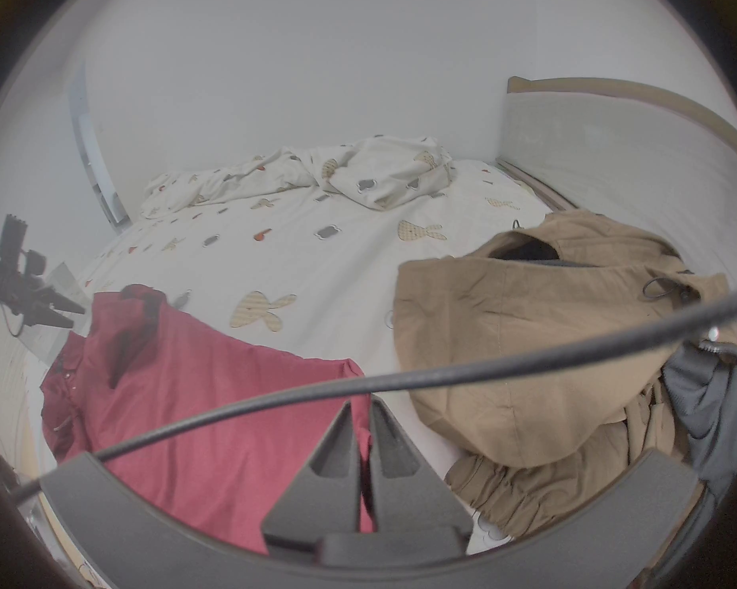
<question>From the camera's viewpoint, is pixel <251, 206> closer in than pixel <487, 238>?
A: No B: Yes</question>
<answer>A: No</answer>
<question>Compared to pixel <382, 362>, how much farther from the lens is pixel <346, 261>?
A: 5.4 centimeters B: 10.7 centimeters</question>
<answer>B: 10.7 centimeters</answer>
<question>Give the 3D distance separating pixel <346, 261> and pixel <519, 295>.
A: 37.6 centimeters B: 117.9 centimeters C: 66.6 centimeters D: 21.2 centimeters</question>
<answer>D: 21.2 centimeters</answer>
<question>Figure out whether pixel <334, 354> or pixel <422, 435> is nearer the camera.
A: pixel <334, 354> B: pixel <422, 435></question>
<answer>B: pixel <422, 435></answer>
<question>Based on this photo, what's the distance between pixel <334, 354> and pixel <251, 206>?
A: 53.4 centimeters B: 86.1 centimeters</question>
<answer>A: 53.4 centimeters</answer>
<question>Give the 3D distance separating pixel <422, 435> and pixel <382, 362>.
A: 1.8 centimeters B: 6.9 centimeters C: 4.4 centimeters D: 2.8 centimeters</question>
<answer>B: 6.9 centimeters</answer>
